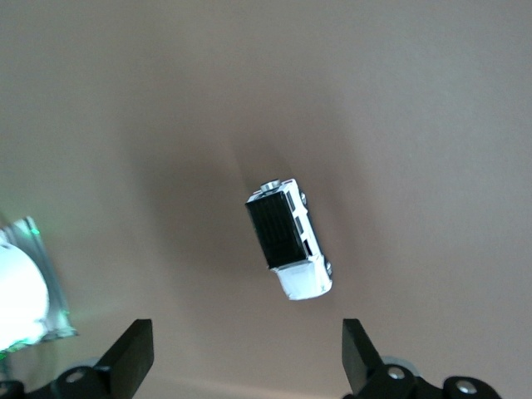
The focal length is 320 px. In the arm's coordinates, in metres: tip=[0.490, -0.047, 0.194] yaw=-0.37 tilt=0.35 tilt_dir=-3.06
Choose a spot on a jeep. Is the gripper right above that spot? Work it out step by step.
Jeep: pixel (288, 250)
Going straight down, the gripper lands at: (311, 228)
Offset right in the image ≈ -0.018 m
Offset up in the image ≈ -0.018 m
Image right, in the arm's axes = (cos(yaw), sin(yaw)) = (cos(-0.37), sin(-0.37)) = (0.932, -0.362)
Image up, in the arm's axes = (-sin(yaw), cos(yaw)) = (0.362, 0.932)
Move = offset right × image right + offset up × image up = -0.018 × (0.932, -0.362) + (-0.018) × (0.362, 0.932) = (-0.023, -0.010) m
Goal = tip + move = (0.490, -0.047) + (-0.023, -0.010) = (0.467, -0.057) m
Distance to move = √((-0.023)² + (-0.010)²) = 0.025 m
Lined up (within 0.02 m)? 0.025 ≥ 0.02, so no
